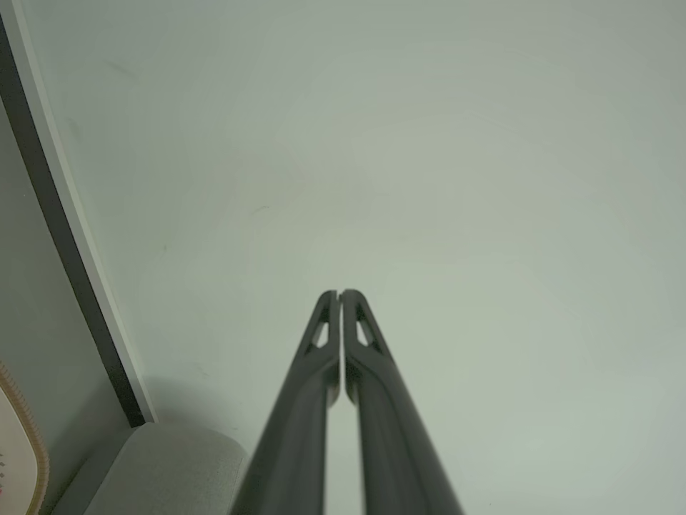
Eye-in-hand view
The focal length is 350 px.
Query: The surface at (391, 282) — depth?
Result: 655 millimetres from the camera.
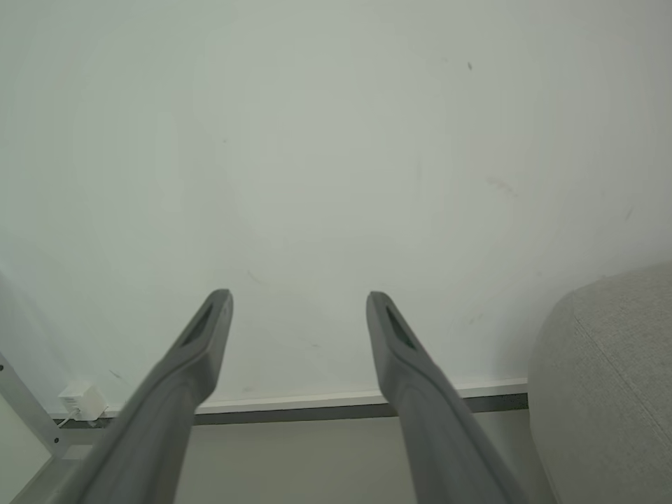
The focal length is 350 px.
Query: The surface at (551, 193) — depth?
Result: 521 millimetres from the camera.
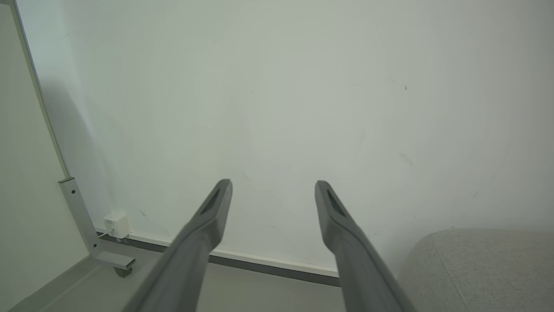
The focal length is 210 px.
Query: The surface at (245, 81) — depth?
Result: 553 millimetres from the camera.
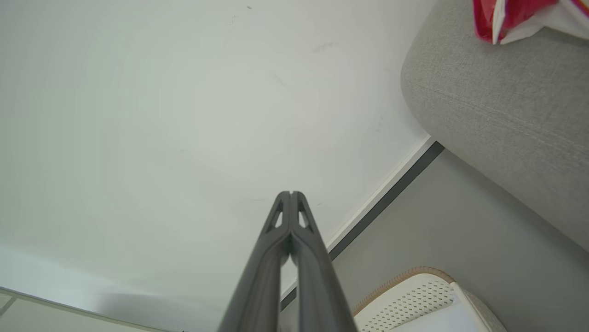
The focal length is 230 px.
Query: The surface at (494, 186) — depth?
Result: 477 millimetres from the camera.
